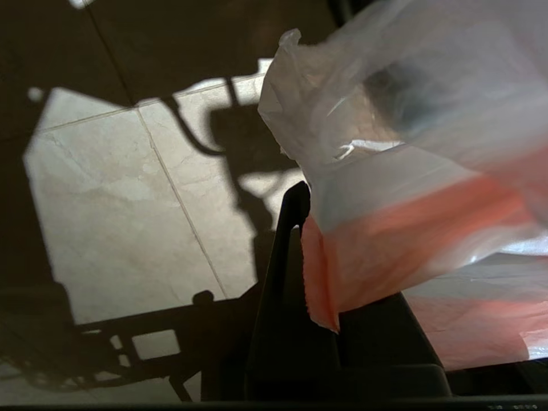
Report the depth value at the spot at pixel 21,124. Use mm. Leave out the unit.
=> 356
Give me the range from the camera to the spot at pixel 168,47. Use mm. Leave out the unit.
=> 332
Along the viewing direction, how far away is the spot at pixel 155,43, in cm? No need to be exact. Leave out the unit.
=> 33
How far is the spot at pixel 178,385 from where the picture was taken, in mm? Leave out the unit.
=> 682
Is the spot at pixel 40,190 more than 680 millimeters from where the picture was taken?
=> no
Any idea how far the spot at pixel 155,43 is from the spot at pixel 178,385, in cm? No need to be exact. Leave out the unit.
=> 60
